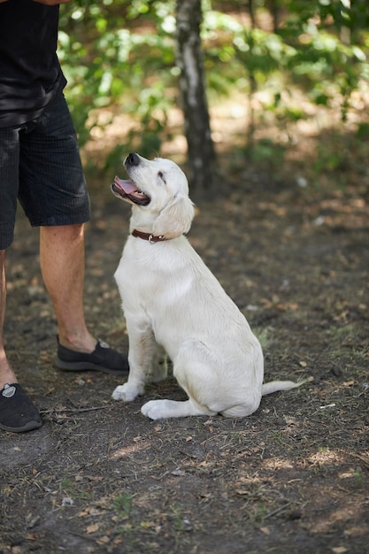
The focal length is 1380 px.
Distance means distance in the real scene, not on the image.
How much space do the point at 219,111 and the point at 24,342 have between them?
8985mm

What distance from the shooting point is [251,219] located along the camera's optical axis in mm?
12820

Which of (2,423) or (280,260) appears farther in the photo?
(280,260)

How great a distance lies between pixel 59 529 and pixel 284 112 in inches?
328

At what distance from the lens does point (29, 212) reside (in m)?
7.39

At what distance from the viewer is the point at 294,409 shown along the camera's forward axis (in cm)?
693

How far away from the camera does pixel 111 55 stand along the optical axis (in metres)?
12.3

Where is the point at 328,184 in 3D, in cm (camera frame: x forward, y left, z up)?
(1414, -148, 95)

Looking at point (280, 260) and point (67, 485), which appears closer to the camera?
point (67, 485)

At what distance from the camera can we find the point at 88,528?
17.3 feet

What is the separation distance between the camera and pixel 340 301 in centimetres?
978

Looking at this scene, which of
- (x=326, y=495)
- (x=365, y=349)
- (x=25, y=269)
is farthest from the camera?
(x=25, y=269)

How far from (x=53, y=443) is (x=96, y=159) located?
777 cm

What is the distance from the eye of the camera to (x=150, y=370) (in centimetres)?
754

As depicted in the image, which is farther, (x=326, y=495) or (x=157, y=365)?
(x=157, y=365)

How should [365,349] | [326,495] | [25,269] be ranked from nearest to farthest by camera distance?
[326,495] → [365,349] → [25,269]

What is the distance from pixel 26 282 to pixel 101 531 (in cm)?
583

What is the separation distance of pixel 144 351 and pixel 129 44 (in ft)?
17.4

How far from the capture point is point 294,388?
7.33 metres

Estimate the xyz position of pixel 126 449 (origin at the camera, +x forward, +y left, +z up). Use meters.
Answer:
(6.32, 0.26, -0.79)

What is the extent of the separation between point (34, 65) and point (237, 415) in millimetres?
1940

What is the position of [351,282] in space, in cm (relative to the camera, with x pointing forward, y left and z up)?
(1042, -127, -4)

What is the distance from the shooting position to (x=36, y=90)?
6.55 meters
